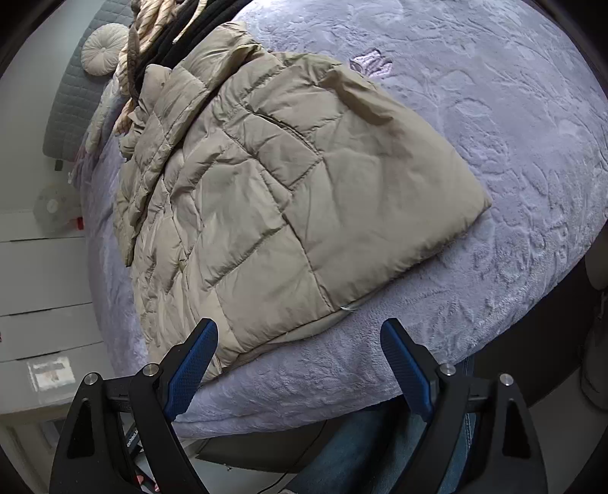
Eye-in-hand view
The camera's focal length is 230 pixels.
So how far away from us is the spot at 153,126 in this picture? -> approx. 29.2 cm
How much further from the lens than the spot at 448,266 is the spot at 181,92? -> approx. 12.4 cm
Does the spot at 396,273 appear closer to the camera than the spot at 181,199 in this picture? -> yes
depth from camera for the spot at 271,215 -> approx. 17.0 cm
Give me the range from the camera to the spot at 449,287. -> approx. 12.2 cm
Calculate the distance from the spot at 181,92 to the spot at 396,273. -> approx. 36.2 cm
